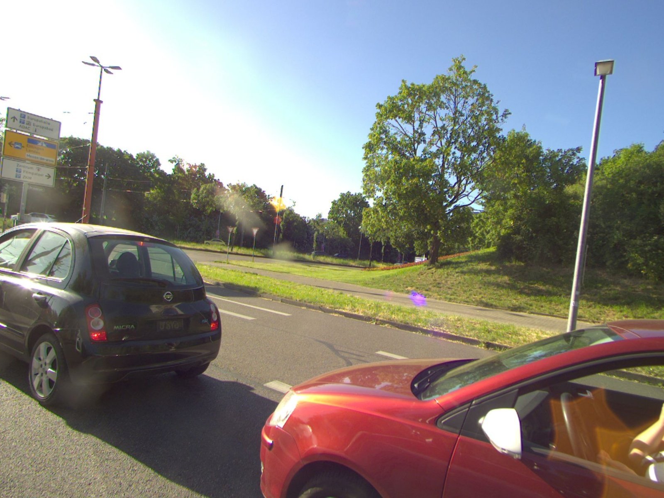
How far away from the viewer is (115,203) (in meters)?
64.8

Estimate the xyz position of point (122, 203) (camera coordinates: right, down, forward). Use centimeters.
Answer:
(-3373, -703, 6600)

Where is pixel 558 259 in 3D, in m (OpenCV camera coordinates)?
(10.92, 0.51, 19.79)

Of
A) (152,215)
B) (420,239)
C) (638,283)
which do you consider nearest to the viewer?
(638,283)

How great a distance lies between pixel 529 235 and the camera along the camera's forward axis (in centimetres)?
2099

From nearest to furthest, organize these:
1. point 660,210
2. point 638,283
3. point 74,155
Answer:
point 638,283 < point 660,210 < point 74,155

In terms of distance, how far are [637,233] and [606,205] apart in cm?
189

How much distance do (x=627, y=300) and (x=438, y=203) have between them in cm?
1089

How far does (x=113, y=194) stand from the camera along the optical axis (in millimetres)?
65798

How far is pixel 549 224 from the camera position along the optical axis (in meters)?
19.6

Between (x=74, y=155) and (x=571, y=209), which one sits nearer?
(x=571, y=209)

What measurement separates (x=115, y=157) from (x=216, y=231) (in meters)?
20.1

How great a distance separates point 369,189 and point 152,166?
60.1 meters

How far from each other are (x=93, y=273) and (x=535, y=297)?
17095mm

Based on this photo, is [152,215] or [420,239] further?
[152,215]

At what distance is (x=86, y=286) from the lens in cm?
352

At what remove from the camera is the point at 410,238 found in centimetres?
4135

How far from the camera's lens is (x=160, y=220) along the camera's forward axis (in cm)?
7097

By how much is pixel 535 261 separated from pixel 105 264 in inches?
790

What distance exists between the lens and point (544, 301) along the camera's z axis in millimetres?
16421

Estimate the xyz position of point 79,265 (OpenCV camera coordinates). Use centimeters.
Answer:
(-220, 14, 356)

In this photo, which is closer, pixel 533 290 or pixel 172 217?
pixel 533 290

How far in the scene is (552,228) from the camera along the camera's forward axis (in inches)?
811
